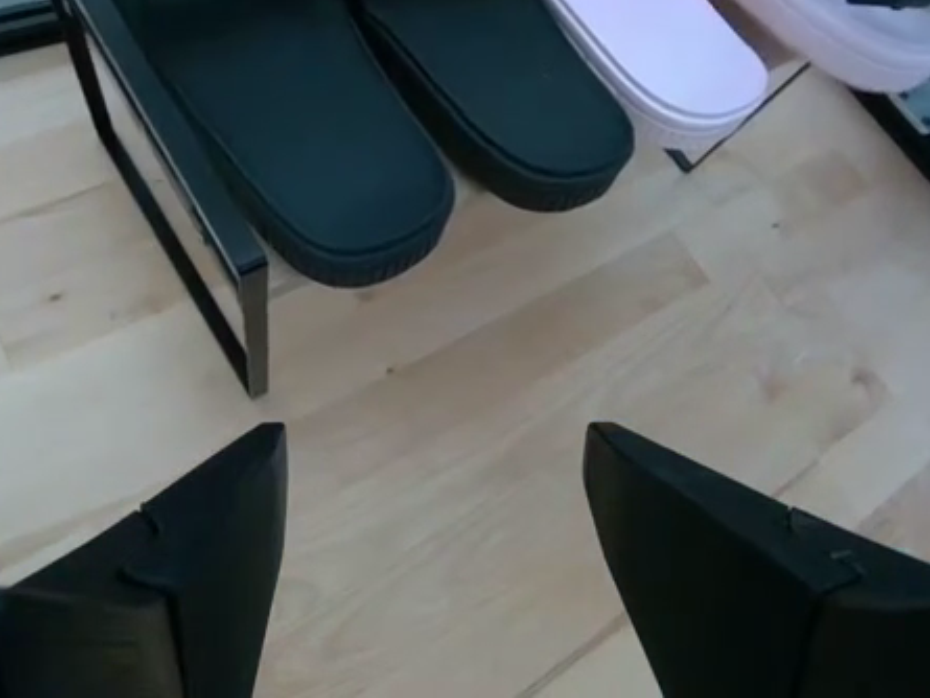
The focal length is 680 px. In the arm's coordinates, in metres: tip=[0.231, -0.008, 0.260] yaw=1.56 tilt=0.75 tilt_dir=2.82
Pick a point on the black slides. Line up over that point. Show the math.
Black slides: pixel (308, 145)
Where the gripper would land: (257, 538)
Error right in the image ≈ -0.007 m, ignoring height (the point only appears right of the landing spot because of the viewpoint)
Error up in the image ≈ 0.131 m
Image right, in the arm's axes = (cos(yaw), sin(yaw)) = (cos(1.56), sin(1.56)) = (0.011, 1.000)
Image up, in the arm's axes = (-sin(yaw), cos(yaw)) = (-1.000, 0.011)
Move = error right × image right + error up × image up = -0.007 × (0.011, 1.000) + 0.131 × (-1.000, 0.011) = (-0.131, -0.006) m
Goal = tip + move = (0.231, -0.008) + (-0.131, -0.006) = (0.100, -0.014) m
Distance to move = √((-0.131)² + (-0.006)²) = 0.131 m
Lined up before the move (within 0.02 m)? 0.131 ≥ 0.02, so no
